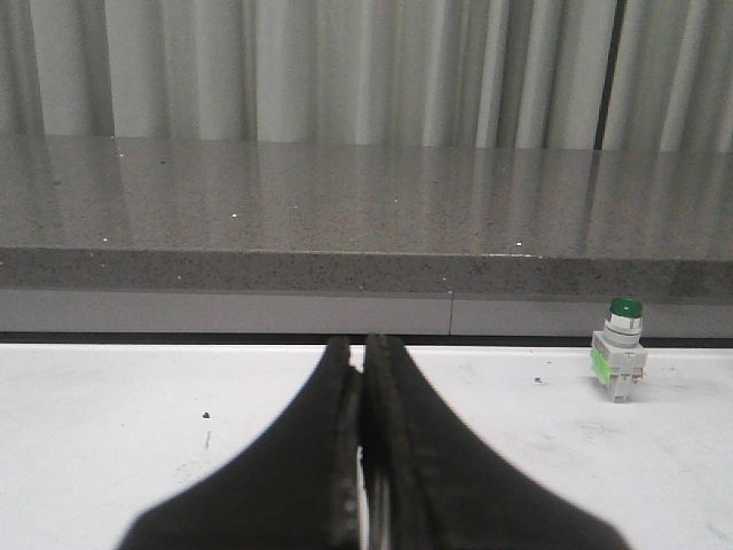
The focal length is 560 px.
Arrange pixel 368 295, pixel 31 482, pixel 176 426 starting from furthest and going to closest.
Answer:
1. pixel 368 295
2. pixel 176 426
3. pixel 31 482

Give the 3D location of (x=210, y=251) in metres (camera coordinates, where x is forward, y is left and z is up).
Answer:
(0.504, 0.141, -0.002)

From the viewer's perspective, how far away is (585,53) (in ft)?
3.516

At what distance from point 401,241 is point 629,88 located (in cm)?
78.3

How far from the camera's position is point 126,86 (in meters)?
1.053

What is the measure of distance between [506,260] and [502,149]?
0.633m

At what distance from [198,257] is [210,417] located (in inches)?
5.75

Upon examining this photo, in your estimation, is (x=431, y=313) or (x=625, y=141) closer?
(x=431, y=313)

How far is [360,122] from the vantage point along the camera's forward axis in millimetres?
1094

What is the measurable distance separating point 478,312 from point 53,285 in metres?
0.395

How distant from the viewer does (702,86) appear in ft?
3.633

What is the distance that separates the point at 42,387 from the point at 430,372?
323 mm

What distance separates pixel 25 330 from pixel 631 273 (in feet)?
1.866

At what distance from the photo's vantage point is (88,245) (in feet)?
1.659

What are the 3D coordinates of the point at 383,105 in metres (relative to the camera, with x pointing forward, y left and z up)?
(1.105, -0.031, 0.282)

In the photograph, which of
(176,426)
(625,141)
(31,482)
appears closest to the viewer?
(31,482)

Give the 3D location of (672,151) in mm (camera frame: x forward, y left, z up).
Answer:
(1122, -605, 193)

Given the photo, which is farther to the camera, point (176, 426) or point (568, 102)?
point (568, 102)

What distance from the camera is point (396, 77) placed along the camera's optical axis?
3.619 ft

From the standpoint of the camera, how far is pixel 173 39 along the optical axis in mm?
1051

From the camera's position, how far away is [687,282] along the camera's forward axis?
0.523 m

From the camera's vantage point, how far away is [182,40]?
1044 mm

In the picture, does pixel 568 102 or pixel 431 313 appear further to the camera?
pixel 568 102
